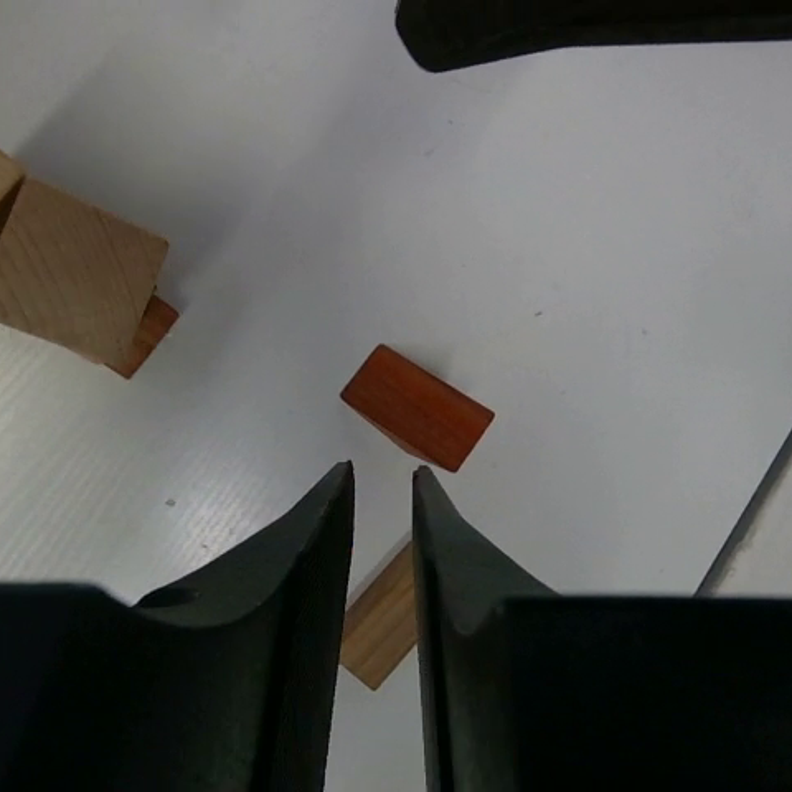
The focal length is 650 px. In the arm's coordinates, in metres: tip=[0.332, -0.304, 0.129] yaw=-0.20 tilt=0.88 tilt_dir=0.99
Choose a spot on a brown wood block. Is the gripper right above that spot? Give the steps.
Brown wood block: at (434, 421)
Spot straight below the gripper: (268, 419)
Gap right in the image ≈ 0.060 m
Gap up in the image ≈ 0.000 m
Image right, in the arm's axes = (cos(yaw), sin(yaw)) = (cos(-0.20), sin(-0.20)) = (0.980, -0.199)
Image up, in the arm's axes = (-sin(yaw), cos(yaw)) = (0.199, 0.980)
Move = gap right × image right + gap up × image up = 0.060 × (0.980, -0.199) + 0.000 × (0.199, 0.980) = (0.059, -0.012) m
Goal = tip + move = (0.332, -0.304) + (0.059, -0.012) = (0.391, -0.316) m
Length of the move = √(0.059² + (-0.012)²) = 0.060 m
Lined up (within 0.02 m)? 0.060 ≥ 0.02, so no
